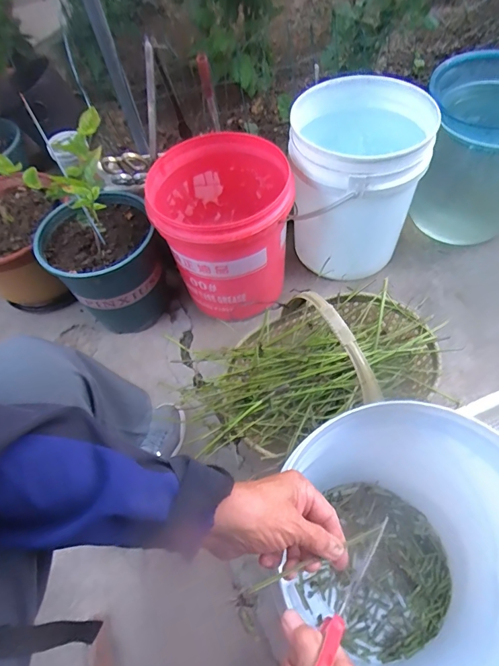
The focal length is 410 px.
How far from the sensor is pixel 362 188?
0.812 metres

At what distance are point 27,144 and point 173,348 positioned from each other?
847 mm

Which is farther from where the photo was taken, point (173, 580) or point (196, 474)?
point (173, 580)

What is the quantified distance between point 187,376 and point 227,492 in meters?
0.647

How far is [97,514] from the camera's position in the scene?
310 millimetres

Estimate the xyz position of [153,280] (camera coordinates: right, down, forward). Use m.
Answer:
(-0.221, -0.122, 0.939)

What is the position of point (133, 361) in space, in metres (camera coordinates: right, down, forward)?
(-0.296, 0.073, 1.036)

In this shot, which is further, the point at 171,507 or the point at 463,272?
the point at 463,272

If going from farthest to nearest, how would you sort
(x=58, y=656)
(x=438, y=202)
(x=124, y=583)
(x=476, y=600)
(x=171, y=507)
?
(x=438, y=202) → (x=124, y=583) → (x=58, y=656) → (x=476, y=600) → (x=171, y=507)

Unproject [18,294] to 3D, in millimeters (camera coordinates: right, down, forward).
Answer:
(-594, -99, 1045)

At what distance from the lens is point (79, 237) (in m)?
0.917

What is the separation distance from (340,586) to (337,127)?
0.919 m

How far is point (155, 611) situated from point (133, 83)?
59.45 inches

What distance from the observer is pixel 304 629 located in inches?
12.04

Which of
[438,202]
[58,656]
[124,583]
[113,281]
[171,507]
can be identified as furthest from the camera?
[438,202]

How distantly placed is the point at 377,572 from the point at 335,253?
0.666 meters

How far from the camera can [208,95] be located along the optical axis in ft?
3.055

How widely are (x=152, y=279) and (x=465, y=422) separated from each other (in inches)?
27.43

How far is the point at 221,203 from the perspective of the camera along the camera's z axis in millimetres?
2069

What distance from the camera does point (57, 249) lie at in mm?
905

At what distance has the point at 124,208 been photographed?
0.967m

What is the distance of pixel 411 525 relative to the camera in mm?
723

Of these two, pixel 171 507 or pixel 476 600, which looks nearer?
pixel 171 507
